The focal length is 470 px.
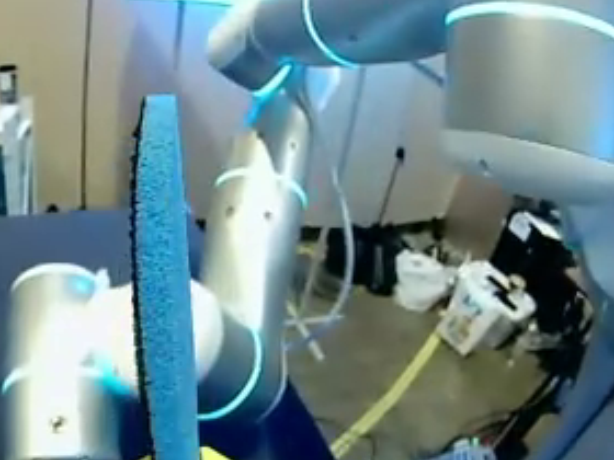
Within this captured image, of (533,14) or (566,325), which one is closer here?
(533,14)

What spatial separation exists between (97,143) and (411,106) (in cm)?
169.8

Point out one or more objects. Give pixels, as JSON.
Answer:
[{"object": "insole", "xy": [158, 288]}]

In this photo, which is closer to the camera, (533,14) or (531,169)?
(533,14)

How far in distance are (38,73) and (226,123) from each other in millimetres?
922

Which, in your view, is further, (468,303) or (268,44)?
(468,303)

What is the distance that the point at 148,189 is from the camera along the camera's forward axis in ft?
0.232

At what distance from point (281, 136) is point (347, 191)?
6.977 feet

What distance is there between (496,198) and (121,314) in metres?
2.832

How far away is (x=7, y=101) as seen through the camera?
1.536 m

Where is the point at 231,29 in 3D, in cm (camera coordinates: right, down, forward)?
(-8.3, -25.4, 54.2)

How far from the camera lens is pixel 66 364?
1.030 feet

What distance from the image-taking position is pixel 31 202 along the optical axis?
5.895ft

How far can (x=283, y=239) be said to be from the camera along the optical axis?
44.8 centimetres

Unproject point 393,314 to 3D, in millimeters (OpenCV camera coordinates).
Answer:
(438, 402, 2247)

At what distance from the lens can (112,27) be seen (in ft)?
5.888

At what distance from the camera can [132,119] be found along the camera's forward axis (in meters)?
2.030

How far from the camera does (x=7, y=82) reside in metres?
1.499
